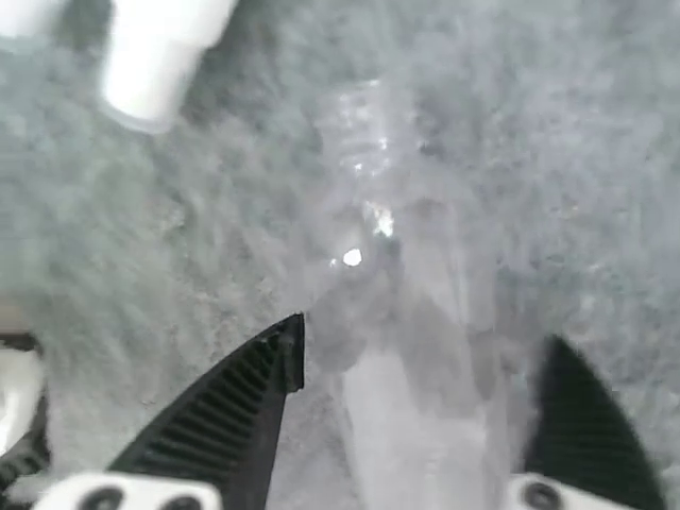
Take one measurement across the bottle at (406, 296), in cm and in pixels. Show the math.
Physical size: about 5.3 cm
Edges: (310, 305), (492, 289)
Size in pixels = sqrt((492 - 310)^2 + (305 - 289)^2) = 183 px
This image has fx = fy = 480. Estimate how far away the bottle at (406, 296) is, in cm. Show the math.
Depth = focal length * physical size / size in pixels = 480 * 5.3 / 183 = 13.9 cm
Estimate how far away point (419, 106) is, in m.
0.113
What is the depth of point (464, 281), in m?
0.130
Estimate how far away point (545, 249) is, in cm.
12.1
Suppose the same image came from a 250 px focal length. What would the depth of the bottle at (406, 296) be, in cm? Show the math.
Depth = focal length * physical size / size in pixels = 250 * 5.3 / 183 = 7.2 cm
